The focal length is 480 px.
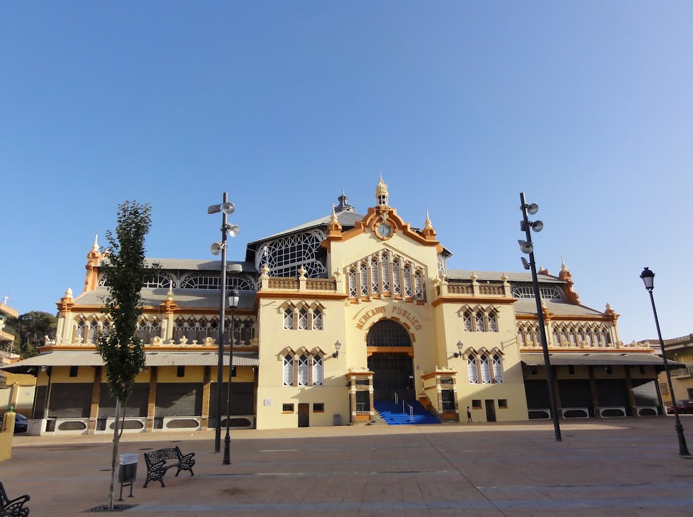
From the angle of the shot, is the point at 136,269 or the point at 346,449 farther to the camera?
the point at 346,449

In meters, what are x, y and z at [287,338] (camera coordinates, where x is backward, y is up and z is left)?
(-36.47, -6.04, 4.50)

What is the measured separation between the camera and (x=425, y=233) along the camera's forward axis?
4294cm

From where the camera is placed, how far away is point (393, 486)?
1177 cm

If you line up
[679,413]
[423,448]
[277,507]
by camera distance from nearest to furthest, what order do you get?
[277,507] < [423,448] < [679,413]

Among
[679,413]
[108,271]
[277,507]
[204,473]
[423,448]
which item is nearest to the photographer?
[277,507]

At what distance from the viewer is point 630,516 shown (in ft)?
28.0

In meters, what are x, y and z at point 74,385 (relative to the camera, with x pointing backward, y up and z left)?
(-35.09, -9.27, 19.85)

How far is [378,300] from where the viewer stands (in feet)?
131

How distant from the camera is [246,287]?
4875 centimetres

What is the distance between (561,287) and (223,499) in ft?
168

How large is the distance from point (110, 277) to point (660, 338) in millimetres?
18744

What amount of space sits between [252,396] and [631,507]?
30.2 m

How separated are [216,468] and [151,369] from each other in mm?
22693

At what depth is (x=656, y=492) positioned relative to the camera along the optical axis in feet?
34.0

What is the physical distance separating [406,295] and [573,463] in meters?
26.6

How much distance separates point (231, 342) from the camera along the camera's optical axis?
20.6 metres

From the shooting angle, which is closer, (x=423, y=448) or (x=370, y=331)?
(x=423, y=448)

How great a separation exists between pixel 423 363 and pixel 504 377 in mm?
6545

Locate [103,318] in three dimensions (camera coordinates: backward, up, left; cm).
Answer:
(-4009, -500, 2031)

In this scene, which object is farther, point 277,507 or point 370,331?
point 370,331

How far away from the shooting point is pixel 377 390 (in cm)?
3816

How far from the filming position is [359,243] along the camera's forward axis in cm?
4125
